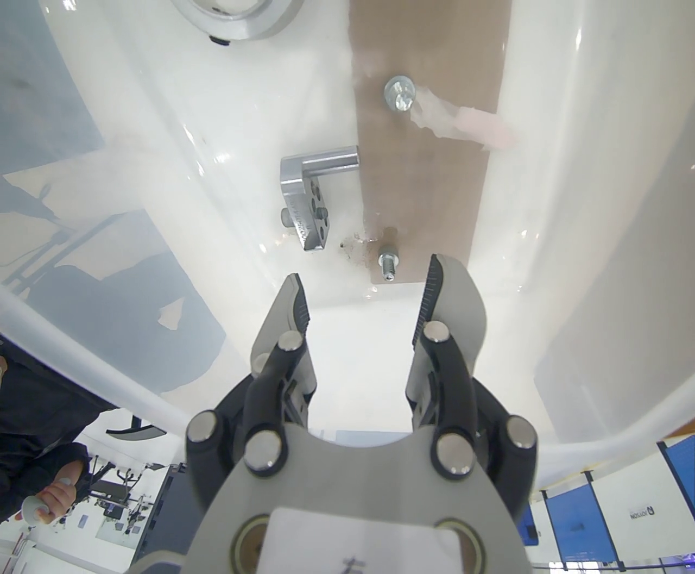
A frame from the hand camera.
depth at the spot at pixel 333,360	247 mm.
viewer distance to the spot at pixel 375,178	129 mm.
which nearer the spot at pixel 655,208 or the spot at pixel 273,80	The spot at pixel 273,80.
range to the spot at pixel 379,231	150 mm.
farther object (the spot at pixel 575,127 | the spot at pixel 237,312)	The spot at pixel 237,312.
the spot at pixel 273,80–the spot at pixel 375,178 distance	60 mm.
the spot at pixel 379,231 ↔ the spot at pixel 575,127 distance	107 mm.
